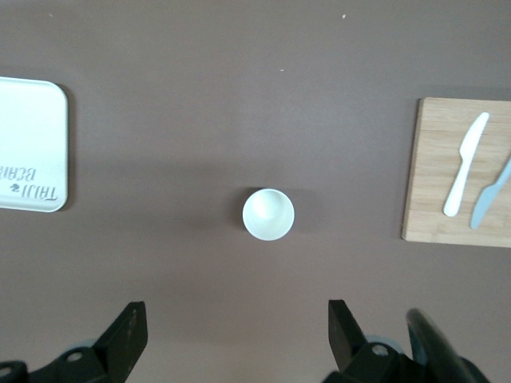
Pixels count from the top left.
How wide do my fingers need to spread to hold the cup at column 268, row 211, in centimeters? That'd be about 7.5 centimeters.
